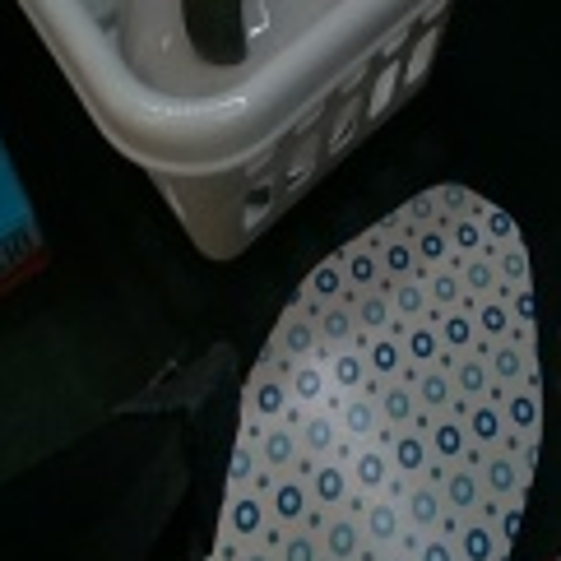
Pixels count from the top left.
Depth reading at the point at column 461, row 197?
304mm

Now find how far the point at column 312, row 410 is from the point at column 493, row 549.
75mm

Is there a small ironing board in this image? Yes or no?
yes

